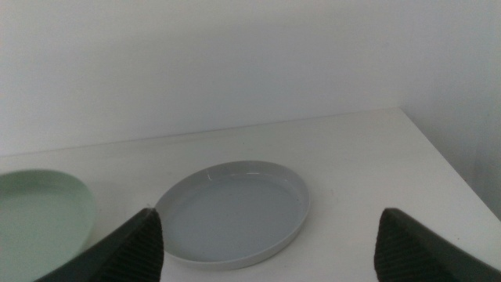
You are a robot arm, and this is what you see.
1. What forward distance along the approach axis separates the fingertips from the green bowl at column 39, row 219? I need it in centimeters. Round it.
29 centimeters
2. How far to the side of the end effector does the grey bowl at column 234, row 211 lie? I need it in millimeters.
27 millimeters left
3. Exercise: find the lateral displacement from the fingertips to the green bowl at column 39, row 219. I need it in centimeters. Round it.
28 centimeters left
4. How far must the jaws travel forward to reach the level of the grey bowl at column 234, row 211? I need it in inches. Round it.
10 inches
